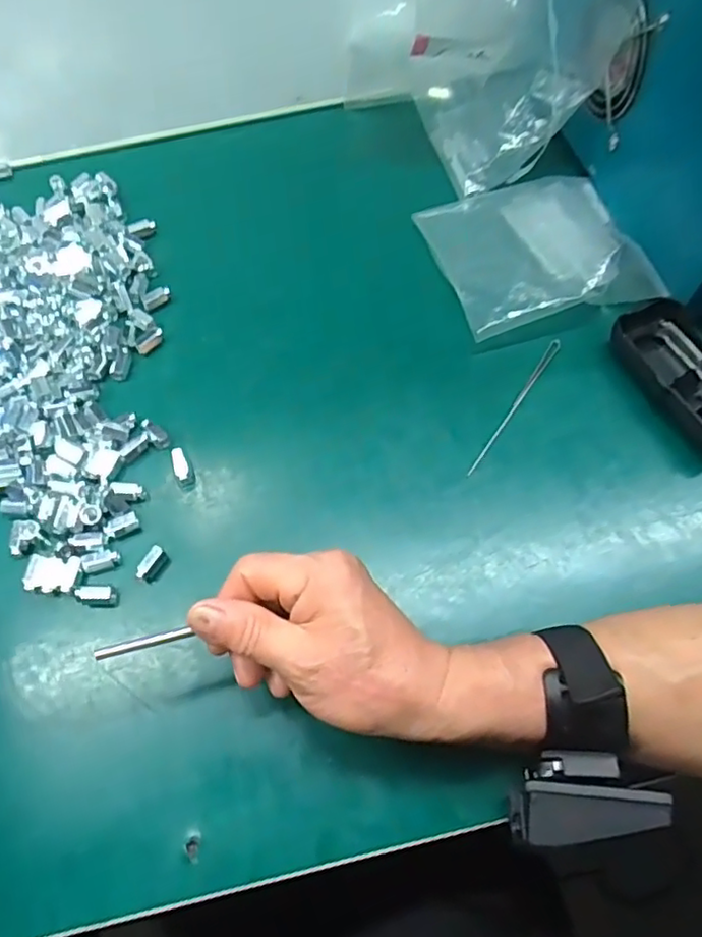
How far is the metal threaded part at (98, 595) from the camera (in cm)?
38.8
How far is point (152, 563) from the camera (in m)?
0.390
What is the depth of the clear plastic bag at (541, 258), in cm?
47.8
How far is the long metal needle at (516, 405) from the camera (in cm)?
43.1
